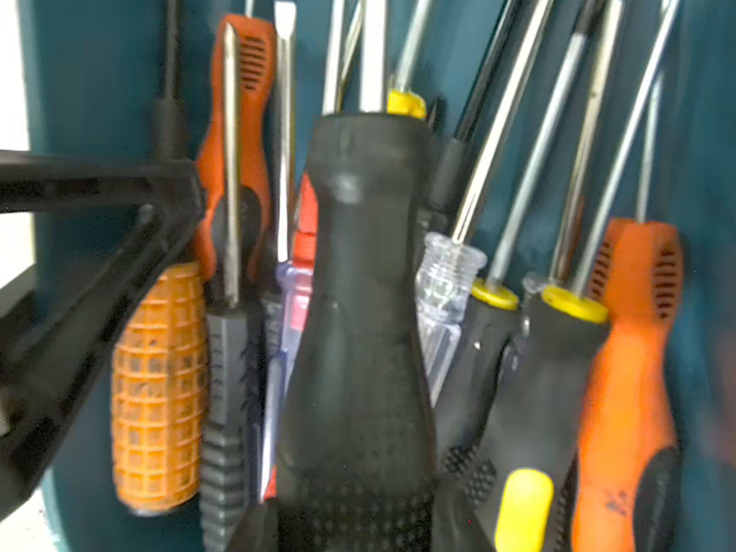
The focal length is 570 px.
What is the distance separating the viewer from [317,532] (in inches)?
3.13

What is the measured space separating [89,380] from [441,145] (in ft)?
0.325

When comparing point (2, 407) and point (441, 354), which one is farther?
point (441, 354)

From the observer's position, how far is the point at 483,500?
13.4cm

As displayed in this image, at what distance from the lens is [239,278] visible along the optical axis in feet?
0.509

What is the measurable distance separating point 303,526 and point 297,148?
109 mm

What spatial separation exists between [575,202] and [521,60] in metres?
0.036

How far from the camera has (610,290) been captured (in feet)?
0.429

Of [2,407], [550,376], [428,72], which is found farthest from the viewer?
[428,72]

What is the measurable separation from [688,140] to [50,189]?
0.139 m

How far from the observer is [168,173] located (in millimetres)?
136

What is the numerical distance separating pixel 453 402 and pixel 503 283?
0.104 ft

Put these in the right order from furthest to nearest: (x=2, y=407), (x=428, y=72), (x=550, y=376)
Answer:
1. (x=428, y=72)
2. (x=550, y=376)
3. (x=2, y=407)

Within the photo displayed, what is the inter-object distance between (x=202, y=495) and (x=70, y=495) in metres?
0.035

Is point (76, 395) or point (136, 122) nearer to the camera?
point (76, 395)

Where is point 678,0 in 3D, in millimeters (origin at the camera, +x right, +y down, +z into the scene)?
(69, -58, 125)

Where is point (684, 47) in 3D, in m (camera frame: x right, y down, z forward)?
(0.071, -0.049, 0.126)

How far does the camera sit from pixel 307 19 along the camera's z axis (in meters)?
0.158

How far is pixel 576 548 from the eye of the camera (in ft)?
0.452

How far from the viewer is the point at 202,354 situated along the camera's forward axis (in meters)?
0.157

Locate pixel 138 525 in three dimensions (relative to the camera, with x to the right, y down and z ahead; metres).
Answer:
(-0.066, 0.065, 0.167)

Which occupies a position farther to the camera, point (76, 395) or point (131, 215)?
point (131, 215)

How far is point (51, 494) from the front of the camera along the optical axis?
0.152 m
